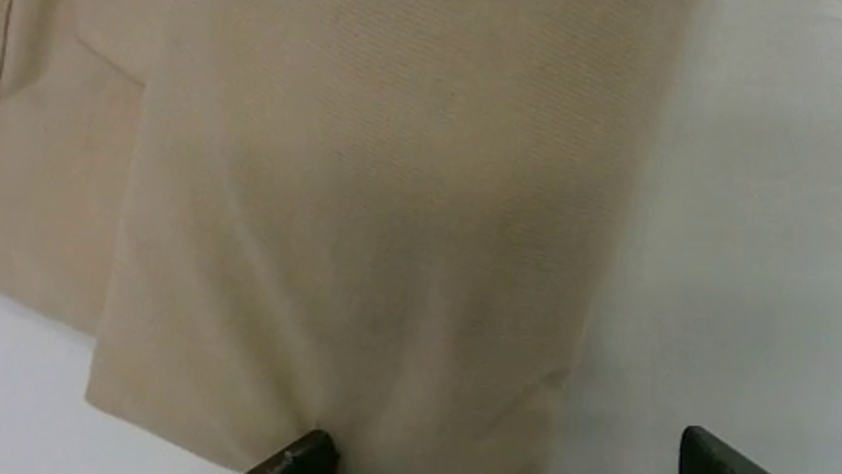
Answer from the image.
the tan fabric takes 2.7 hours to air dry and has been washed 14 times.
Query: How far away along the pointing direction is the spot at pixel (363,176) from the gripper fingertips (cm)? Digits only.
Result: 2.7
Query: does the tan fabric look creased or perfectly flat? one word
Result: creased
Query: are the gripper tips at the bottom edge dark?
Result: yes, the gripper tips at the bottom are dark.
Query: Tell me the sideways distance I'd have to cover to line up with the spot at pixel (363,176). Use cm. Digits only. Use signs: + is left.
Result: 2.4
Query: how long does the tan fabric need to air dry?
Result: it needs 2.7 hours to air dry.
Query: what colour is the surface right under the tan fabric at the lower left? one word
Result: white
